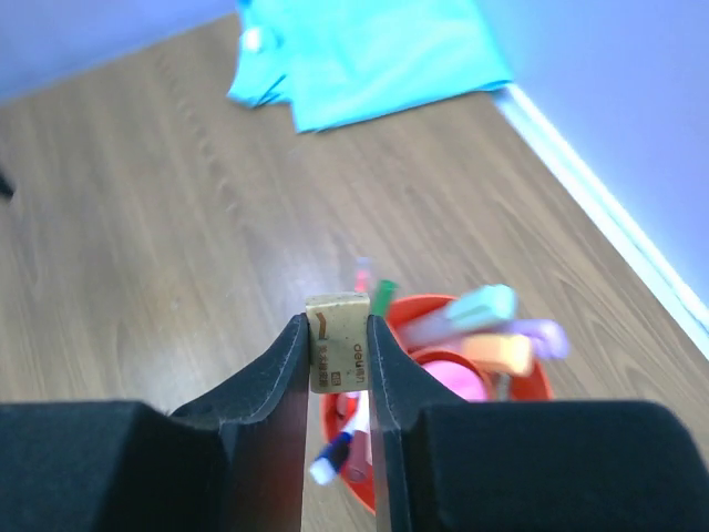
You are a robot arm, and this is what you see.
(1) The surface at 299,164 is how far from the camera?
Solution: About 0.473 meters.
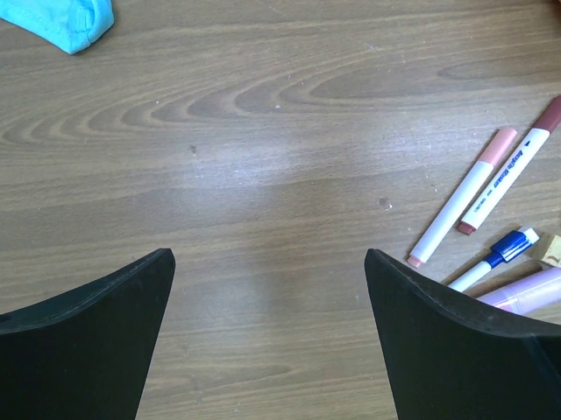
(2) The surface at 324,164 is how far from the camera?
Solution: About 0.261 meters.
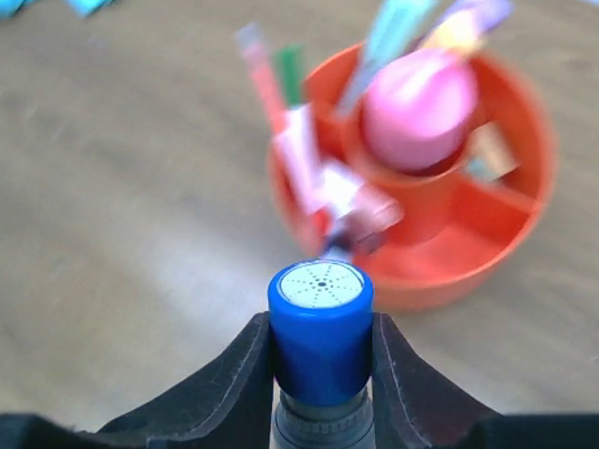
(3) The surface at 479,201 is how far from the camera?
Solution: About 0.272 meters.
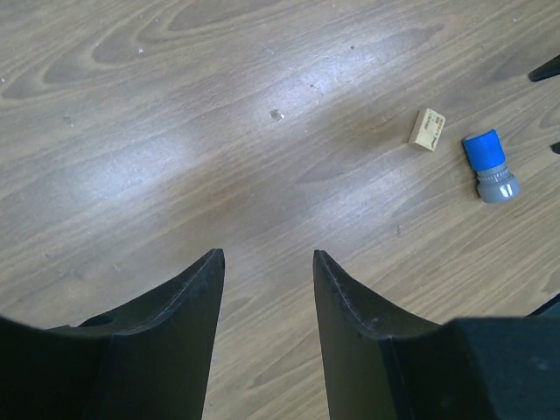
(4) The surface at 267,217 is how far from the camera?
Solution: About 0.284 meters.
